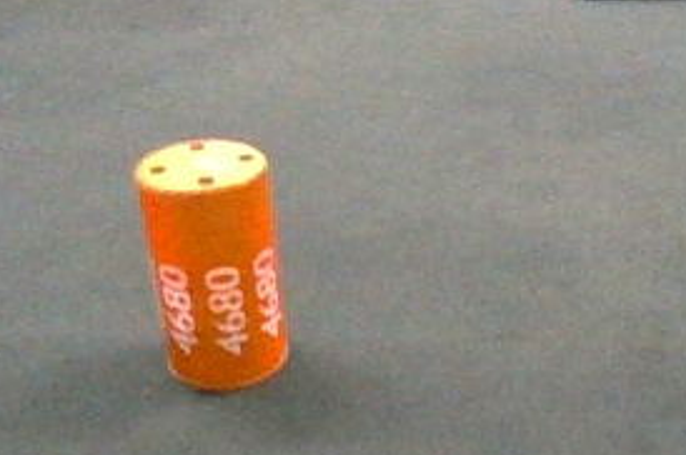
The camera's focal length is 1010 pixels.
<question>For a two-finger grasp, how wide is the orange cap @ (216, 266)?</question>
<answer>4.3cm</answer>
<question>The orange cap @ (216, 266) — real length?</question>
<answer>9.0cm</answer>
